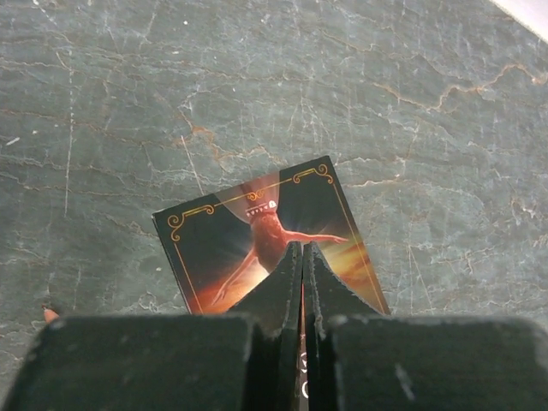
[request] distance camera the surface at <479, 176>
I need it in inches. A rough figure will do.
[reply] 14 in
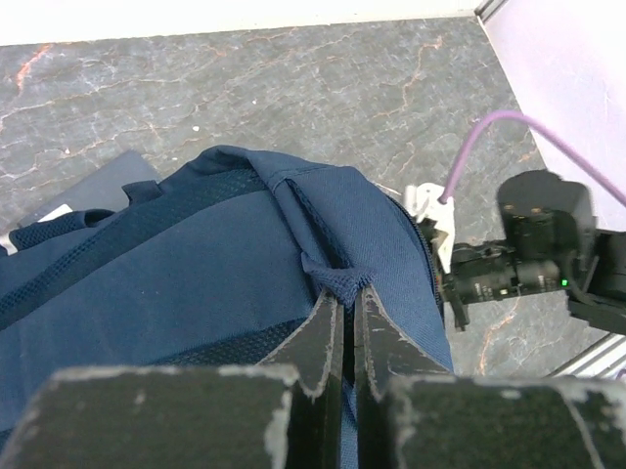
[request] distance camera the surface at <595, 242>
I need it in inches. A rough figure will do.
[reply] 13 in
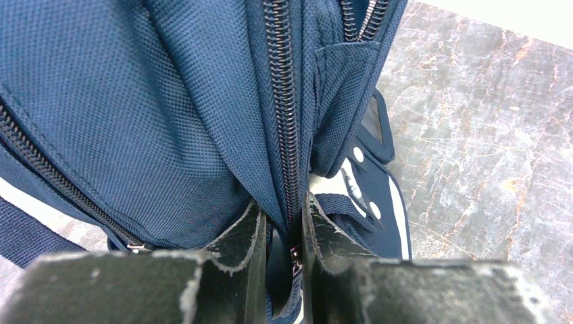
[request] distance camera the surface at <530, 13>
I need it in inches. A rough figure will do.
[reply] 19 in
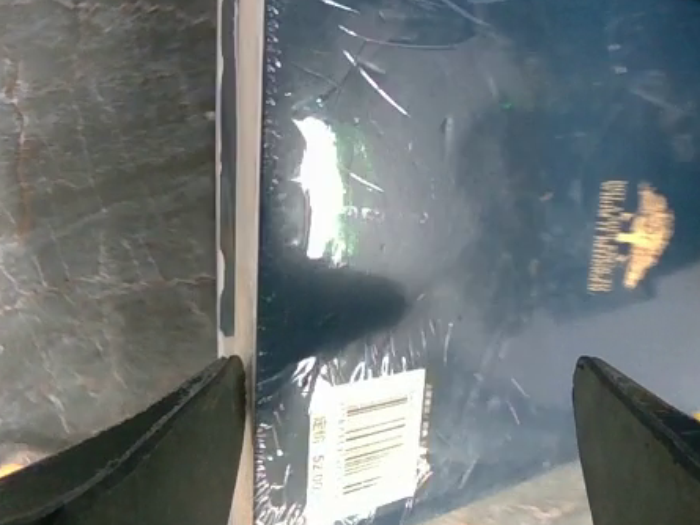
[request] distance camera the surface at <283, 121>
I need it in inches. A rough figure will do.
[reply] 5 in
